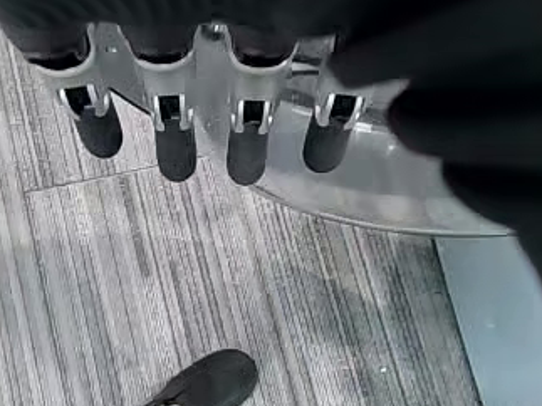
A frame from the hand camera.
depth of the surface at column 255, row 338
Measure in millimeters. around 578 mm
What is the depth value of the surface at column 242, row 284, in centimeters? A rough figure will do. around 59 cm
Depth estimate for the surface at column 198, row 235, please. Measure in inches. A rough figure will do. around 23 in
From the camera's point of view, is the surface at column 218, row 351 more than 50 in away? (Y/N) N
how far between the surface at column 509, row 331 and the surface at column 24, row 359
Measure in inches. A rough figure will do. around 20 in
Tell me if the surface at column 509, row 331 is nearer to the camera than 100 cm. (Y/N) Y
